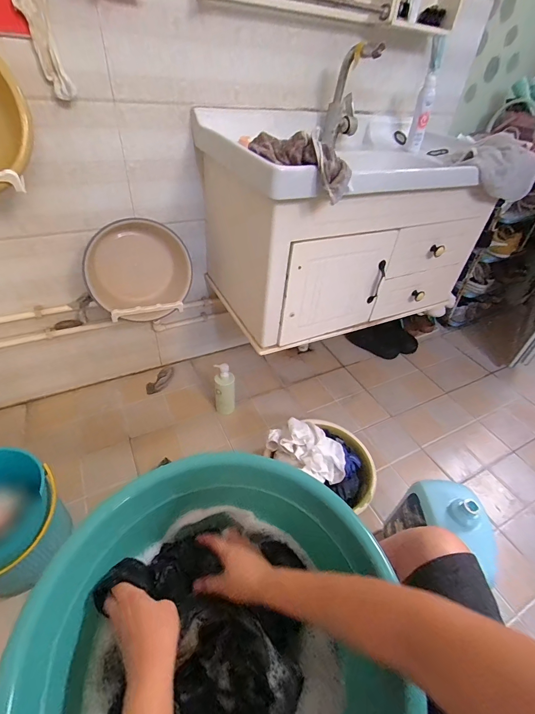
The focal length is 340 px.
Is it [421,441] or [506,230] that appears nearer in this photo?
[421,441]

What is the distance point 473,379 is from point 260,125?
51.89 inches

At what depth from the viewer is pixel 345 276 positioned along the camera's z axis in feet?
3.005

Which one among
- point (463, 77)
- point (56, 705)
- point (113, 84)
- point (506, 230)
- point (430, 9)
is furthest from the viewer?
point (506, 230)

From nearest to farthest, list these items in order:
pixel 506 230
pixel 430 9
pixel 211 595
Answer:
1. pixel 211 595
2. pixel 430 9
3. pixel 506 230

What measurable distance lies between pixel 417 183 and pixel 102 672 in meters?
1.304

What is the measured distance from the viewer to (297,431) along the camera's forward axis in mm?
944

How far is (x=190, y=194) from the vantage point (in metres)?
1.013

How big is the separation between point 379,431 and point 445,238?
0.666 m

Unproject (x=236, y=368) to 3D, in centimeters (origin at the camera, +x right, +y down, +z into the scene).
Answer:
(-13.2, 5.0, 141.5)

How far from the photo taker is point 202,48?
0.812 metres

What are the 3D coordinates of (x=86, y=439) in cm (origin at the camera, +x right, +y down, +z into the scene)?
(-60.4, 27.4, 112.1)

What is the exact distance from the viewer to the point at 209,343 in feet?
4.859

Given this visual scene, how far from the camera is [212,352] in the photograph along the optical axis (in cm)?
149.7

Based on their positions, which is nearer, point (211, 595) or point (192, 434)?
point (211, 595)

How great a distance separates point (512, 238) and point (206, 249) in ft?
4.479

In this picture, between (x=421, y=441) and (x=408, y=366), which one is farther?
(x=408, y=366)

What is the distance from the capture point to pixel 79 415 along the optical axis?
3.894ft

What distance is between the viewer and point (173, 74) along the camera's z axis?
0.818m

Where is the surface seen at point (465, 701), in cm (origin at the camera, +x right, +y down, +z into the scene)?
(15.8, 27.4, 26.7)

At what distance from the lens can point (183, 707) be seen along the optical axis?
395 mm

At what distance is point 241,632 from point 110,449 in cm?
82.4

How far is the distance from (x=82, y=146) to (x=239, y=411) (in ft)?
3.091
